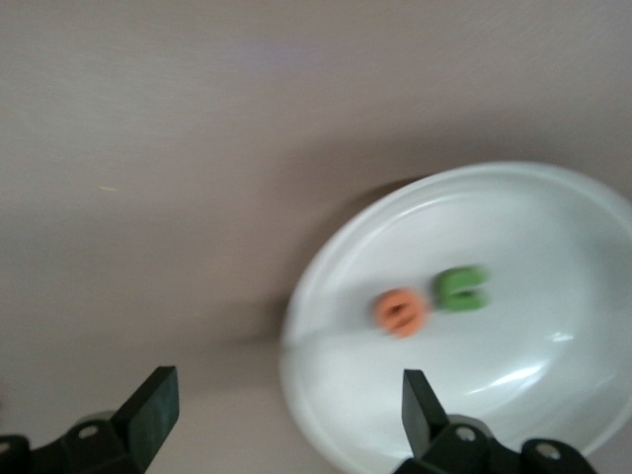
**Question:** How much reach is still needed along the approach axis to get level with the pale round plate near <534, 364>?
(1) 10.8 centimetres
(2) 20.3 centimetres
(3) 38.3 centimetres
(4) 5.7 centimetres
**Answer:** 4

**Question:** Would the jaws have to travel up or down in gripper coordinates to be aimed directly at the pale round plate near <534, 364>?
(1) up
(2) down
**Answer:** 2

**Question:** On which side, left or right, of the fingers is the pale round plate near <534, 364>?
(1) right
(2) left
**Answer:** 1

